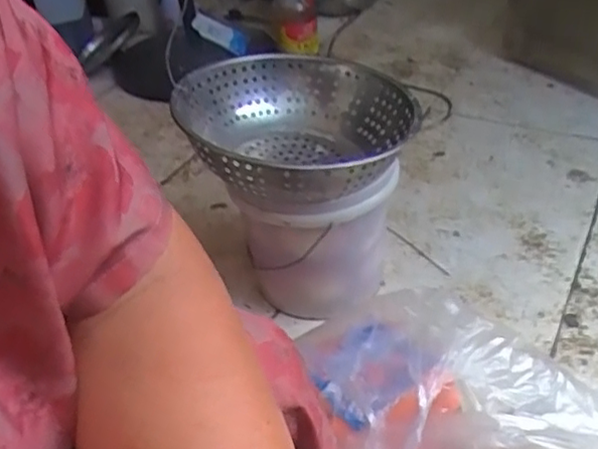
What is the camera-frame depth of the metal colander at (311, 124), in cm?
88.0
